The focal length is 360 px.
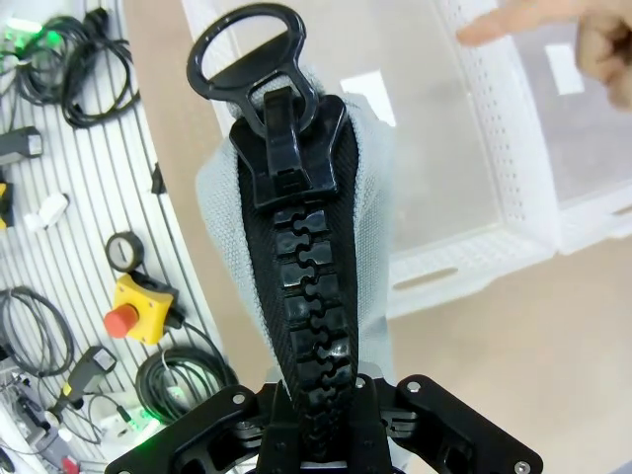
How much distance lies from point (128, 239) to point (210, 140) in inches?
9.55

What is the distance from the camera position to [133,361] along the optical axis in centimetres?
52.2

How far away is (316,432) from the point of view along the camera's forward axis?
3.30 inches

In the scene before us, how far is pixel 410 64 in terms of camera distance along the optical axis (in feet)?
0.913

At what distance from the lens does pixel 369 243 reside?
0.101 meters

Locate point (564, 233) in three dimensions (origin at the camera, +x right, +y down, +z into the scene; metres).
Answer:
(0.205, -0.009, 0.248)

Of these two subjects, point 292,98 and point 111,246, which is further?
point 111,246

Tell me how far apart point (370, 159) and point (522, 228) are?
23.4 centimetres

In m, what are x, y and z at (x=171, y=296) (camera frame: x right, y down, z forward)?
(-0.200, 0.073, 0.464)

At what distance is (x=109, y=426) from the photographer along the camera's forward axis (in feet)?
1.718

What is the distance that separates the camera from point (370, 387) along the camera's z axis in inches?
3.90

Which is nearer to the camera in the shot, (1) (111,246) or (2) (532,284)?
(2) (532,284)

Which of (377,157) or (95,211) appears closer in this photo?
(377,157)

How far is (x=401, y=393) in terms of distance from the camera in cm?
10.0

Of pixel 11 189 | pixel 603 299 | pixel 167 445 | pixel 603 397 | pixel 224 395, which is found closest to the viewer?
pixel 167 445

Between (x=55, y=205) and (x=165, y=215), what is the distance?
0.638 feet

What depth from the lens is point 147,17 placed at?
0.924 feet

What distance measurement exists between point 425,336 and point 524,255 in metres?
0.135

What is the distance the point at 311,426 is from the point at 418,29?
1.033ft

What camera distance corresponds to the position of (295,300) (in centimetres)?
8.3

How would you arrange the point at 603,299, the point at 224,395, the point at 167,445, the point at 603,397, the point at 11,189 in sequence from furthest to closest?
the point at 11,189, the point at 603,397, the point at 603,299, the point at 224,395, the point at 167,445

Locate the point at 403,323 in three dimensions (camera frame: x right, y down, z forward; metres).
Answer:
(0.083, 0.076, 0.332)

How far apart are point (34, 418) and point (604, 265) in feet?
4.482
